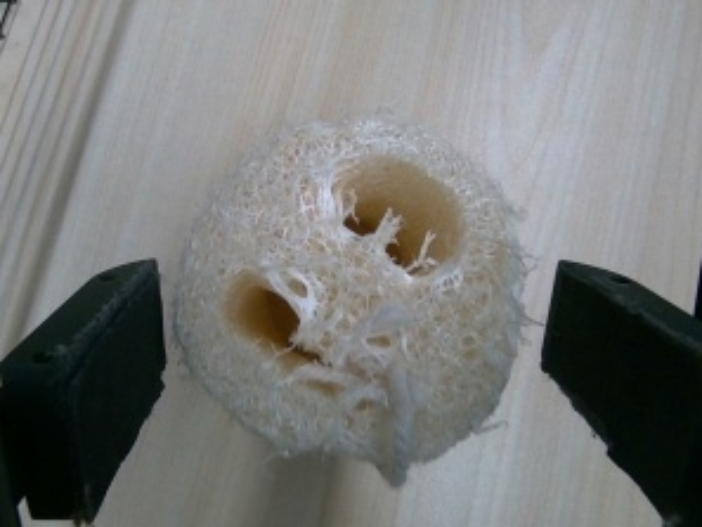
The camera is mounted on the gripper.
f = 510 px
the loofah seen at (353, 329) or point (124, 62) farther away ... point (124, 62)
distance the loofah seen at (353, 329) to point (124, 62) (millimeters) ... 136
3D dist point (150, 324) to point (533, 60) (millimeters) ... 159
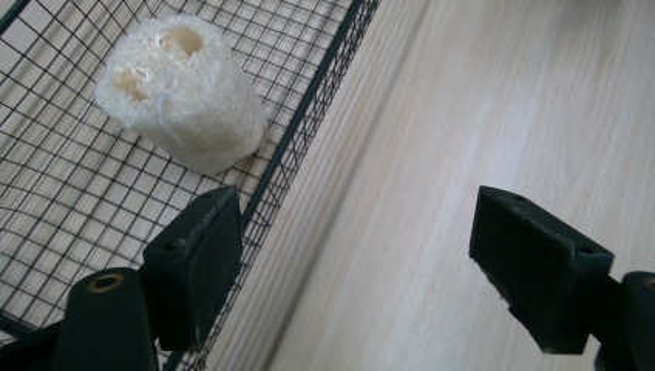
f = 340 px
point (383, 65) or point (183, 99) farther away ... point (383, 65)
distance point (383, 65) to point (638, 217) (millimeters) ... 201
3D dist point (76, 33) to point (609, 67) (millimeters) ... 394
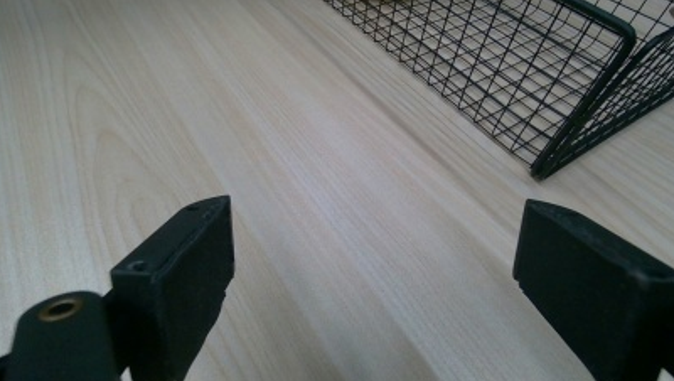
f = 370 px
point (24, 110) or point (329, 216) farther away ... point (24, 110)
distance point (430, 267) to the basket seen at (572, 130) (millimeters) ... 86
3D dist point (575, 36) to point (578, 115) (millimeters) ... 164
